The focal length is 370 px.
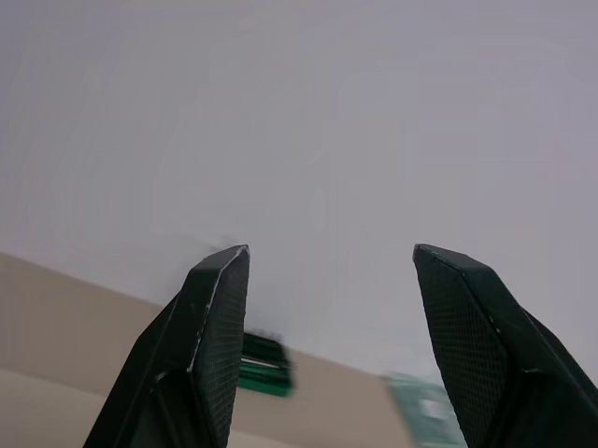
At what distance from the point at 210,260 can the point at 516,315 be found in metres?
0.062

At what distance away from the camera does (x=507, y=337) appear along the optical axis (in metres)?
0.061

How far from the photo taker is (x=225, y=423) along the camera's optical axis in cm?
7.2

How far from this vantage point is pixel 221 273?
77 millimetres

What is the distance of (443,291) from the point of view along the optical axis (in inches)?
3.28

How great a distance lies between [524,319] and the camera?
0.064 meters

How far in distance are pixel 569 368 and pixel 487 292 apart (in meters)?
0.017

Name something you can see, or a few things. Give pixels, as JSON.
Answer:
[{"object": "white wall", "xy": [328, 112]}]

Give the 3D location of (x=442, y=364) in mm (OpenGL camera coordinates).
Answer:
(34, -33, -86)

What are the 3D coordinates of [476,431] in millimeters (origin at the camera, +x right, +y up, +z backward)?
(34, -39, -68)

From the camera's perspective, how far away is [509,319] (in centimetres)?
6.4

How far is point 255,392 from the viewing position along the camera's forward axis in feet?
1.597

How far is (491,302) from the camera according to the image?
67 millimetres

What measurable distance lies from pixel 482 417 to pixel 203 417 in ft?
0.164
